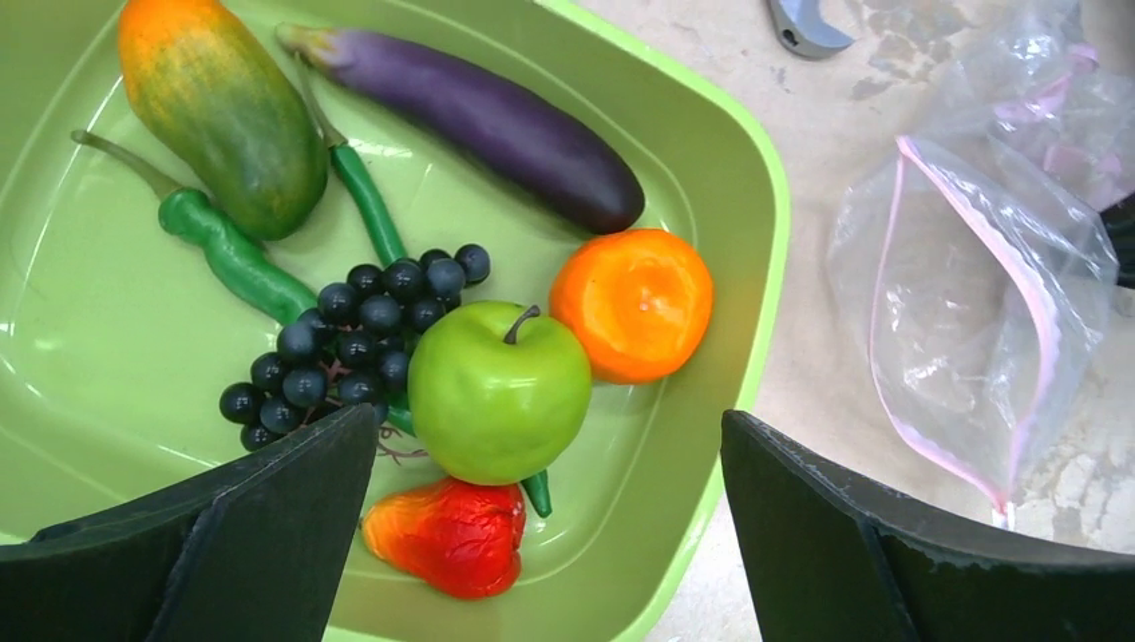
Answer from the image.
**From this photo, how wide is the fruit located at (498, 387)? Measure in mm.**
76 millimetres.

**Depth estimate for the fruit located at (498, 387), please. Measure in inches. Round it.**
9 inches.

